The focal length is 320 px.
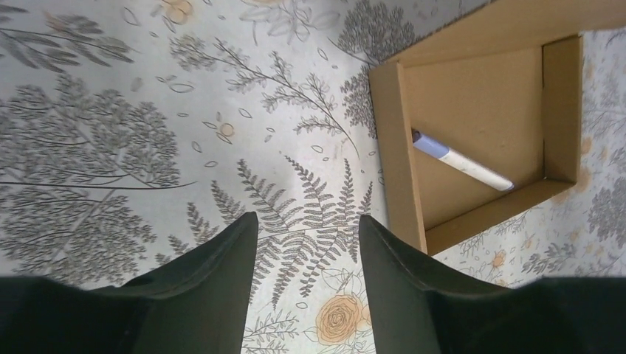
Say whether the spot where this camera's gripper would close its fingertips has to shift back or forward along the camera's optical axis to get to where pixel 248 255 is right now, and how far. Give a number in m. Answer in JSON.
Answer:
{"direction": "back", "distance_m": 0.023}

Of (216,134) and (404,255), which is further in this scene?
(216,134)

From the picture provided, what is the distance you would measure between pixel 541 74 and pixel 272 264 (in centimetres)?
30.0

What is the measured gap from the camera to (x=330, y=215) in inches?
8.63

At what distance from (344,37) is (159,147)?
131 millimetres

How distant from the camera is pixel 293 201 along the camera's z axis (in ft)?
0.675

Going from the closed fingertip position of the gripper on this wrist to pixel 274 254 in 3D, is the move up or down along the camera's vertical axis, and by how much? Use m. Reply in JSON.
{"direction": "down", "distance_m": 0.029}

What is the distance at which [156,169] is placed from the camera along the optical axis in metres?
0.168

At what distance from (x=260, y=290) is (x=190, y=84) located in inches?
5.20

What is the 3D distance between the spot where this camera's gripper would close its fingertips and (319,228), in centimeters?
7.0

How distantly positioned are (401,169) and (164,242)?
151 mm

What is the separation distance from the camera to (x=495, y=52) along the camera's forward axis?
263 millimetres

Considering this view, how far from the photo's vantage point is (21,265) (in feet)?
0.488

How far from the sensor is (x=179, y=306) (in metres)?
0.062

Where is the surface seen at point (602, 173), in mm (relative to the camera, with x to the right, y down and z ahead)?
(346, -8, 378)

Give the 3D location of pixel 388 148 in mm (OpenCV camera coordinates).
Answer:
(51, -22, 217)

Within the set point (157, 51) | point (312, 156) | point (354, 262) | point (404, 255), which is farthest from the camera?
point (354, 262)

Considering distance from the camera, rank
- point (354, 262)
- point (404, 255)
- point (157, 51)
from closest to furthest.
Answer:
1. point (404, 255)
2. point (157, 51)
3. point (354, 262)

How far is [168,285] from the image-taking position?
7.0 cm

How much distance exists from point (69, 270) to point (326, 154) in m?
0.155

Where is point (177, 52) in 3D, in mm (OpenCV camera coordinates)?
(-71, -67, 164)

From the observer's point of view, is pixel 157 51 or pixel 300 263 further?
pixel 300 263

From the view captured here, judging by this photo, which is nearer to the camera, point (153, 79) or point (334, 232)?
point (153, 79)

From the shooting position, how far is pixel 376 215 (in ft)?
0.778

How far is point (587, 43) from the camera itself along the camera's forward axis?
0.322 metres

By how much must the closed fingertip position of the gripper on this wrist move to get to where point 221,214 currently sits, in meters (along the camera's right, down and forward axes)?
(-0.053, 0.001, 0.037)

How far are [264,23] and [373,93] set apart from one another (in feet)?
0.272
